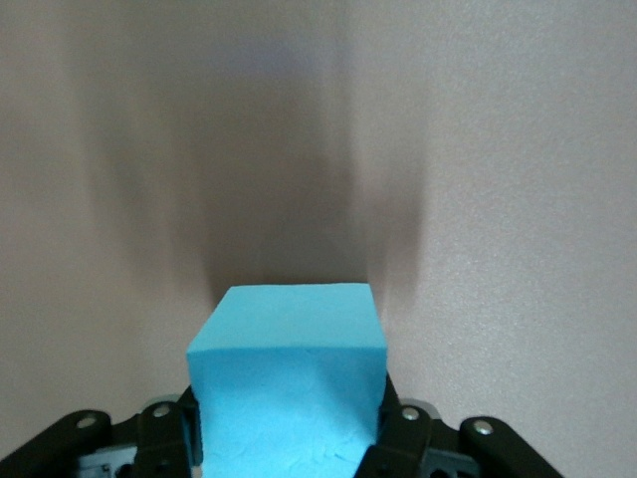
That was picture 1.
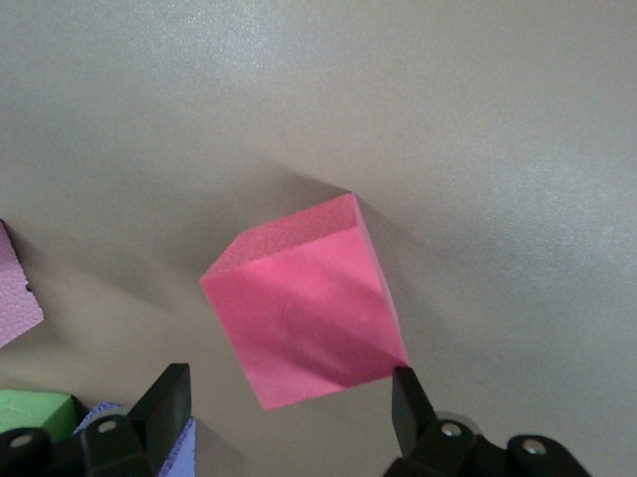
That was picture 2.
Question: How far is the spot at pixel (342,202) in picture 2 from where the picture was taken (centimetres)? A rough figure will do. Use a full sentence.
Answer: The distance between the lens and the spot at pixel (342,202) in picture 2 is 18 cm.

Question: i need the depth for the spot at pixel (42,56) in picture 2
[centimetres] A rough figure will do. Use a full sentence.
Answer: Seen from the camera, the spot at pixel (42,56) in picture 2 lies at a depth of 18 cm.

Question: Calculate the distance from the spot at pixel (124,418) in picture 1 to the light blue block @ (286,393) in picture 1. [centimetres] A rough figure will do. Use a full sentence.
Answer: The 3D distance between the spot at pixel (124,418) in picture 1 and the light blue block @ (286,393) in picture 1 comes to 15 cm.

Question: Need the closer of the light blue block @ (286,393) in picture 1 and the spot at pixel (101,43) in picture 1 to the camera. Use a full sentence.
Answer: Between the light blue block @ (286,393) in picture 1 and the spot at pixel (101,43) in picture 1, the one that comes first in depth is the light blue block @ (286,393) in picture 1.

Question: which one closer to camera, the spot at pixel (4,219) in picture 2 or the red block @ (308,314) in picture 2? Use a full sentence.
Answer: Measured from the camera, the closer of the spot at pixel (4,219) in picture 2 and the red block @ (308,314) in picture 2 is the red block @ (308,314) in picture 2.

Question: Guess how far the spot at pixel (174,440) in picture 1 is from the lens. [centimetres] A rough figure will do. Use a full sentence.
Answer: Judging by eye, the spot at pixel (174,440) in picture 1 is 9 cm from the camera.

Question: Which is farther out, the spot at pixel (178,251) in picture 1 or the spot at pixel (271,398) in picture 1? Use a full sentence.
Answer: Given the spot at pixel (178,251) in picture 1 and the spot at pixel (271,398) in picture 1, the farther one from the lens is the spot at pixel (178,251) in picture 1.

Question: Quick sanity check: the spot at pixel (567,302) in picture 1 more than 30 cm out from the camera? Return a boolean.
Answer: False

